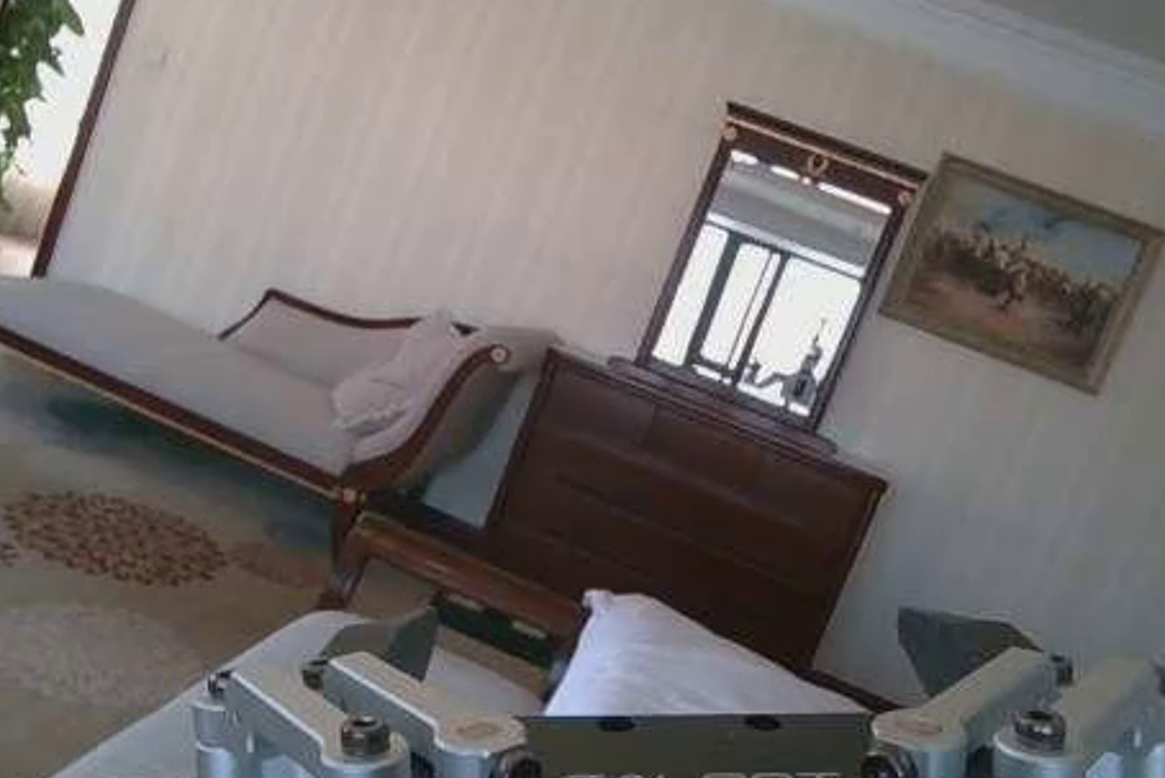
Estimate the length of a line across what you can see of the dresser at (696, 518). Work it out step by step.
Physical size ~ 114.0 cm
Edges: (517, 447), (846, 578)
Size in the image = sqrt((846 - 517)**2 + (578 - 447)**2) = 354 px
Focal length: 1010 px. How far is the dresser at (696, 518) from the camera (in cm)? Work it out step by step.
Distance = focal length * physical size / size in the image = 1010 * 114.0 / 354 = 325.3 cm
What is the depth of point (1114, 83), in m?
3.463
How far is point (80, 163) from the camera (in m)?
3.977
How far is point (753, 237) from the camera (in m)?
3.623
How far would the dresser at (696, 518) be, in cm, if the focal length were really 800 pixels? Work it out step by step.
Distance = focal length * physical size / size in the image = 800 * 114.0 / 354 = 257.6 cm
